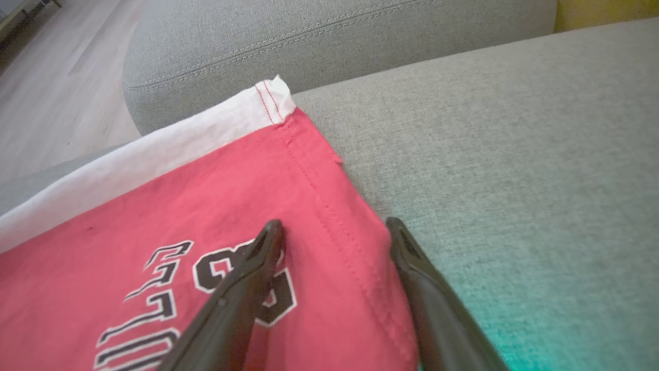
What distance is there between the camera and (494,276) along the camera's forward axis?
0.08m

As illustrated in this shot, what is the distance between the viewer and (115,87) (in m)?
0.98

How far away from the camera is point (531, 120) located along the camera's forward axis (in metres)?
0.11

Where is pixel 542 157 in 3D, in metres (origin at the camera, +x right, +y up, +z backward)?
(0.085, 0.020, -0.099)

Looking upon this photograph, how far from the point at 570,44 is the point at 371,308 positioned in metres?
0.19

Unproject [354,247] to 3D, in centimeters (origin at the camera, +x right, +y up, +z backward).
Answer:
(0.9, -1.4, -8.9)

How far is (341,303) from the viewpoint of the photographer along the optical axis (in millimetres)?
80

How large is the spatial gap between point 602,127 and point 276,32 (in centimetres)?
27.8

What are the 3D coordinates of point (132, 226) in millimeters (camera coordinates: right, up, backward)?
(-93, -9, -118)

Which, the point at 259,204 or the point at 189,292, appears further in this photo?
the point at 259,204

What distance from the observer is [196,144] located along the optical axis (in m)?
0.13

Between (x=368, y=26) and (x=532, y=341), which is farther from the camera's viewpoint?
(x=368, y=26)

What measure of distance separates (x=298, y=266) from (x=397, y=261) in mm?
35

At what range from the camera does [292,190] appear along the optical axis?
11.0cm

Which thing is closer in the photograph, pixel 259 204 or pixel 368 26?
pixel 259 204

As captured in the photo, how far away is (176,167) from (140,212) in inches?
1.10

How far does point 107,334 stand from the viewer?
8.3cm

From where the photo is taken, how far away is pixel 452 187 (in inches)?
3.95

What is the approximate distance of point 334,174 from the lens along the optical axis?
10.9cm

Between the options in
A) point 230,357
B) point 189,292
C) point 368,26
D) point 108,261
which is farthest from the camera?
point 368,26

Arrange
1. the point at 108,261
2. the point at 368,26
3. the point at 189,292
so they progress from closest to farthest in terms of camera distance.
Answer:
the point at 189,292
the point at 108,261
the point at 368,26

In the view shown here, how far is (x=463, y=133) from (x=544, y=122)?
0.113 ft

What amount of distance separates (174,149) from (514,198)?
0.15 m
